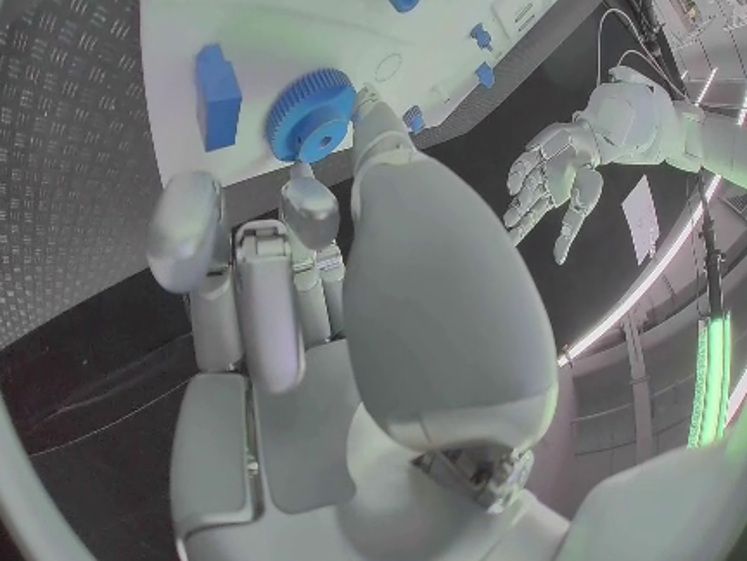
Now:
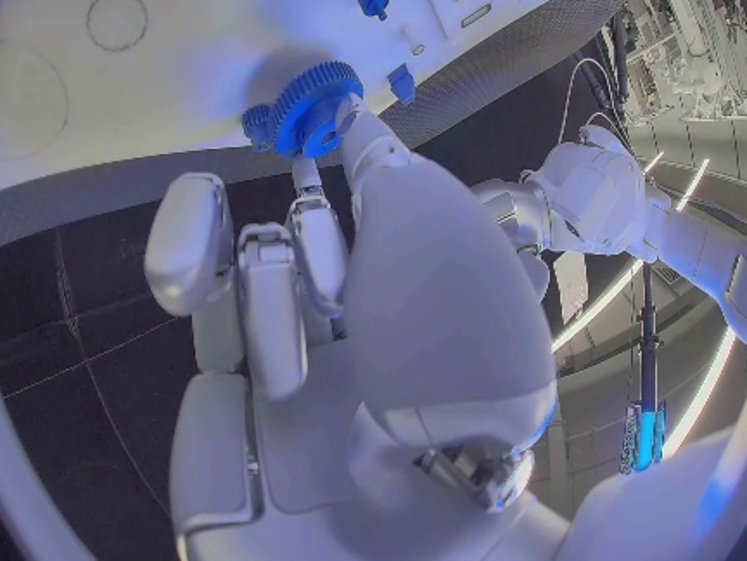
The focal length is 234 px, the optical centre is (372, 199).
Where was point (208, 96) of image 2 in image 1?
[395, 100]
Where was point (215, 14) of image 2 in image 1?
[418, 57]
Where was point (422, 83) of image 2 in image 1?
[492, 68]
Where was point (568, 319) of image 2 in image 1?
[642, 259]
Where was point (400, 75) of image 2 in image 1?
[483, 68]
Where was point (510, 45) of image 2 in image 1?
[547, 22]
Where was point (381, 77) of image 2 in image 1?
[471, 72]
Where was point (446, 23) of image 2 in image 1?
[509, 32]
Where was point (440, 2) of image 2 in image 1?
[507, 25]
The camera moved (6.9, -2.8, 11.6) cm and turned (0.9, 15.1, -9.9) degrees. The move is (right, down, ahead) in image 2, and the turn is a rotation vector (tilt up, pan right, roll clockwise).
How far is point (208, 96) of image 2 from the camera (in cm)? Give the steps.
In image 1: (395, 100)
Lens distortion: too large to triangulate
Estimated depth ≈ 10.8 cm
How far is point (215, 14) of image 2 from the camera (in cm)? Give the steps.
In image 1: (418, 57)
Lens distortion: too large to triangulate
Estimated depth ≈ 7.1 cm
